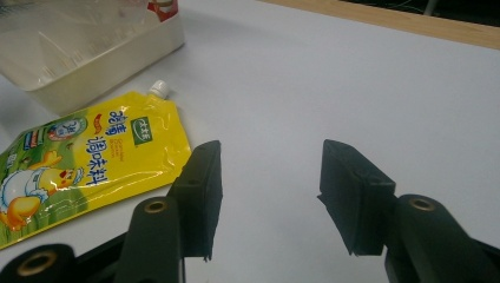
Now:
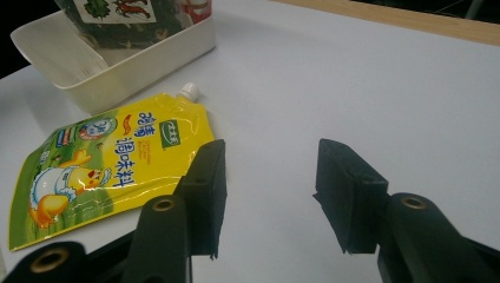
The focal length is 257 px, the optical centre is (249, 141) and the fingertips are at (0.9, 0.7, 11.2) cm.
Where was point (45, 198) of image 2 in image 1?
[15, 201]
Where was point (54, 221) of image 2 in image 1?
[27, 222]
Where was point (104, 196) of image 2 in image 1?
[77, 195]
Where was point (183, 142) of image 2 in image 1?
[155, 138]
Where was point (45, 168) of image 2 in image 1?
[13, 171]
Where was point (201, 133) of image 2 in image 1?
[172, 129]
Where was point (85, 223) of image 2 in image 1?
[59, 222]
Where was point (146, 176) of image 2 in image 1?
[120, 173]
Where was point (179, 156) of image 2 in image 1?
[152, 152]
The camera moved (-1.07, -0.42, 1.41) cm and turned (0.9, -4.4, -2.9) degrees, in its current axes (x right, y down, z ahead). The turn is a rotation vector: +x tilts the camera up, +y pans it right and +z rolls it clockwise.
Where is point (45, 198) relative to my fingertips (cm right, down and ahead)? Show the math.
Match in image 1: (15, 201)
Lens distortion: small
With the camera's turn undone = (15, 201) rotated by (-0.9, 4.4, 2.9) degrees = (46, 191)
Disparity in y = 191 − 198 = -7 px, too small to triangulate
Estimated depth ≈ 23.4 cm
Right of the camera ≈ -18.8 cm
Down from the camera ≈ 5.3 cm
Offset = (right, down, depth) − fingertips = (-18.8, 5.3, 23.4) − (0.9, 0.7, 11.2) = (-19.7, 4.6, 12.2) cm
Between the fingers? no
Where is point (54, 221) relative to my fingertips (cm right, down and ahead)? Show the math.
Match in image 1: (27, 222)
Lens distortion: small, but there's too little parallax to triangulate reliably
Estimated depth ≈ 22.6 cm
Right of the camera ≈ -17.3 cm
Down from the camera ≈ 7.1 cm
Offset = (right, down, depth) − fingertips = (-17.3, 7.1, 22.6) − (0.9, 0.7, 11.2) = (-18.2, 6.4, 11.4) cm
Between the fingers? no
